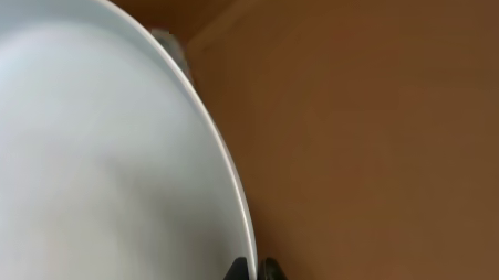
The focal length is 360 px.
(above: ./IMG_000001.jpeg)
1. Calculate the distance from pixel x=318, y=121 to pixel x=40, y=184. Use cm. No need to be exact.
Close to 36 cm.
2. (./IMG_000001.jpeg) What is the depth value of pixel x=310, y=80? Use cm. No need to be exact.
Its depth is about 46 cm.
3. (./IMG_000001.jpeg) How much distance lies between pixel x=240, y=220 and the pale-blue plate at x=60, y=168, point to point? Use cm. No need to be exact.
Approximately 7 cm.
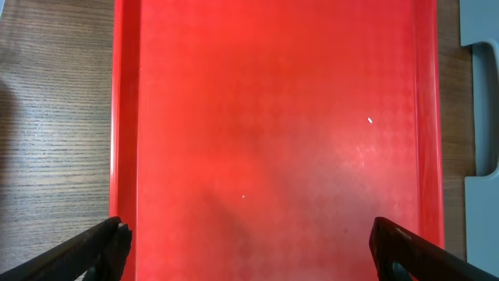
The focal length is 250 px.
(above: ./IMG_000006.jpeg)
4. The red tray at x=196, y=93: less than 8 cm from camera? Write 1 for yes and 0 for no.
0
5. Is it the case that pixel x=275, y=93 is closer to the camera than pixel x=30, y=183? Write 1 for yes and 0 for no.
0
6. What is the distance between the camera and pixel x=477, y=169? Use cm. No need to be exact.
Somewhere near 28 cm.
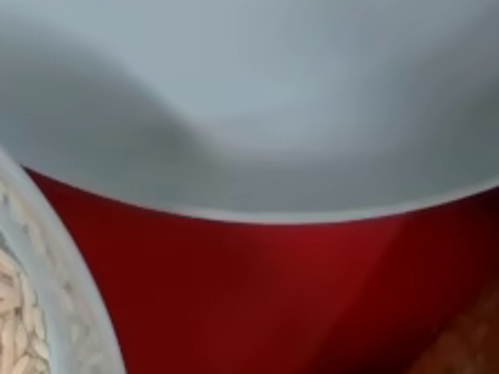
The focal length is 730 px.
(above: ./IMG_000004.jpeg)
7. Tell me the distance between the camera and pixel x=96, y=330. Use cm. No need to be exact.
I'd say 9 cm.
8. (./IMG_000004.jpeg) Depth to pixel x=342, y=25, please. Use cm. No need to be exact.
Roughly 13 cm.
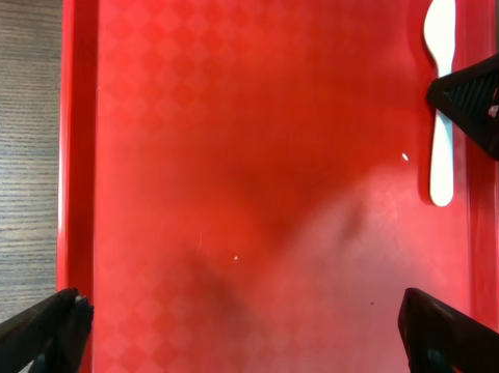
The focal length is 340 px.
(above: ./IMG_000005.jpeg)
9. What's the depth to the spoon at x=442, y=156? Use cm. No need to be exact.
Estimated at 25 cm.
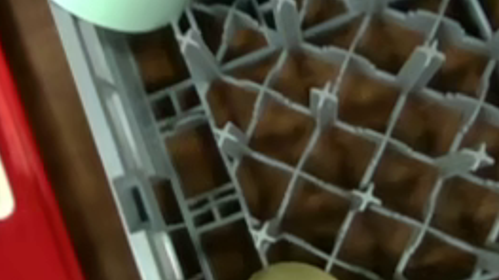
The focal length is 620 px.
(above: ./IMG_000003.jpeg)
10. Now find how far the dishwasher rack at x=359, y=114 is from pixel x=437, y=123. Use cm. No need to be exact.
approx 4 cm
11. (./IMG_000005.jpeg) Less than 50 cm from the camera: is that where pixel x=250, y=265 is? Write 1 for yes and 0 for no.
1
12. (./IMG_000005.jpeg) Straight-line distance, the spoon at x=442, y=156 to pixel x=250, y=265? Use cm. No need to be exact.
Just about 16 cm.
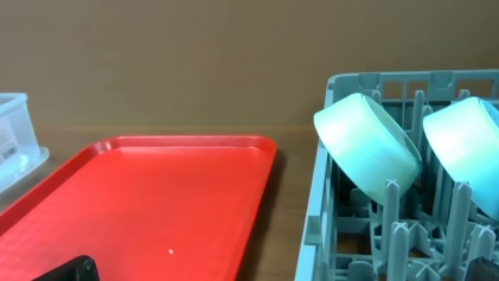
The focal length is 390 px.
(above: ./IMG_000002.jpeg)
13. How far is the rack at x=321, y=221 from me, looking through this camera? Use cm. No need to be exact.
Roughly 26 cm from the viewpoint.
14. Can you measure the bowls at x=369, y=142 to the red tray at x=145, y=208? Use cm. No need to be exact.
roughly 28 cm
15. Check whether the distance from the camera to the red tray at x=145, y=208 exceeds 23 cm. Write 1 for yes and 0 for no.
1
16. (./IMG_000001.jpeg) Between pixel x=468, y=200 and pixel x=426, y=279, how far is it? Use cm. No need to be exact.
Roughly 10 cm in a straight line.
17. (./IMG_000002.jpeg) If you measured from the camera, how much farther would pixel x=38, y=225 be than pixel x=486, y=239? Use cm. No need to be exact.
Roughly 23 cm.
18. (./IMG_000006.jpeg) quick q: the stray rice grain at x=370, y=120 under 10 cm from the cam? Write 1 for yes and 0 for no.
0
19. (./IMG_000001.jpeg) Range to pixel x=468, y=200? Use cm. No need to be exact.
The depth is 35 cm.
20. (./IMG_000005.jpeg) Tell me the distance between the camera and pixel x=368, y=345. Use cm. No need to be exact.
That's 23 cm.
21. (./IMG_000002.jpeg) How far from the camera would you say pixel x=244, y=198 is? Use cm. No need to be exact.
Close to 46 cm.
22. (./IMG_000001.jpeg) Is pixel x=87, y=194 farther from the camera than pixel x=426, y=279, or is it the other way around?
That would be pixel x=426, y=279.
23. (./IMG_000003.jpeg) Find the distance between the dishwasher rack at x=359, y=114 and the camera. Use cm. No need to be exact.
It's about 39 cm away.
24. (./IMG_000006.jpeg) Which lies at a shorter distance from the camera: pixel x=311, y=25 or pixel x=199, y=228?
Pixel x=199, y=228 is nearer the lens.
